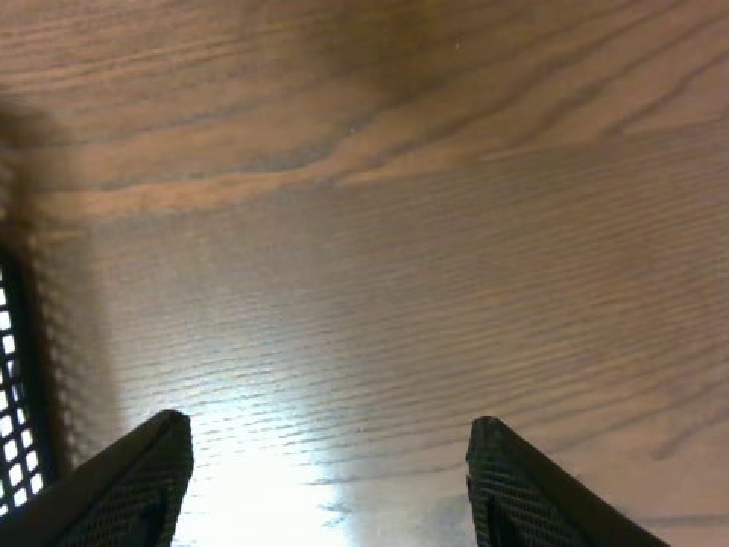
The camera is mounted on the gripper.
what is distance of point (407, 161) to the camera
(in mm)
263 mm.

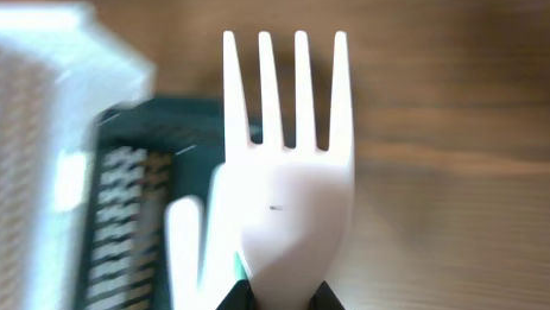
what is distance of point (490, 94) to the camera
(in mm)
255 mm.

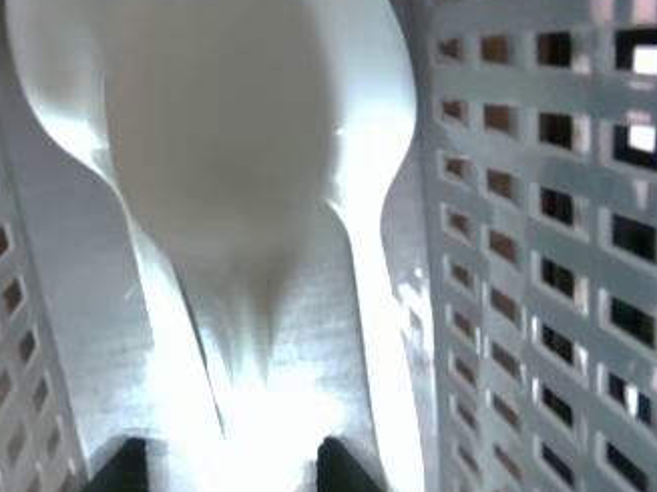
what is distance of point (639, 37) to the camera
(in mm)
96 mm.

